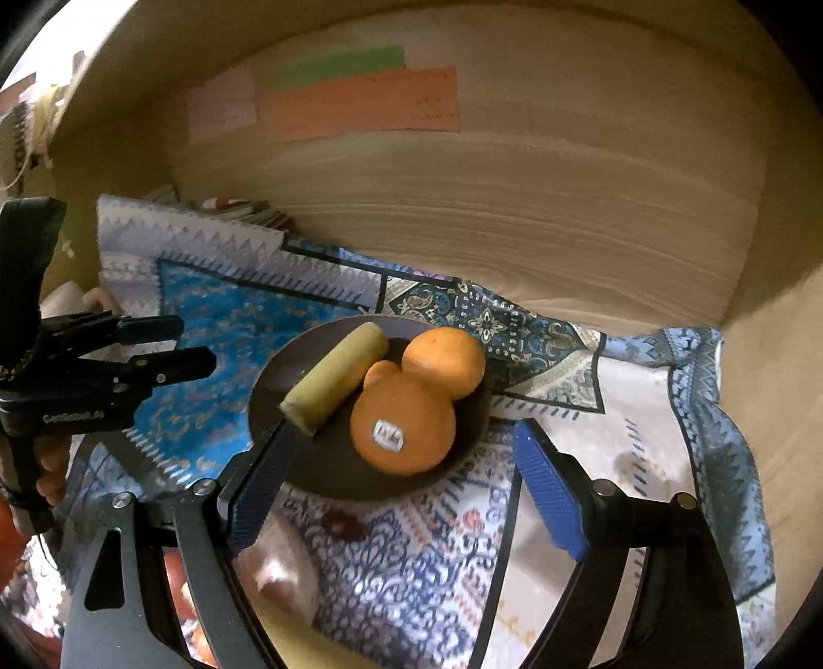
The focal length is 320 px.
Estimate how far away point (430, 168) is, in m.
0.265
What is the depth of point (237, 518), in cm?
6.2
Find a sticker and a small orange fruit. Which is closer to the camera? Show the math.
Sticker: pixel (387, 435), depth ≈ 17.3 cm
Small orange fruit: pixel (447, 356), depth ≈ 22.4 cm
Depths: 17.3 < 22.4
Closer: sticker
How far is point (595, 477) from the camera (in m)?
0.188
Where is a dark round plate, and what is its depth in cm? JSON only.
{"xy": [327, 468], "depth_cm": 20.5}
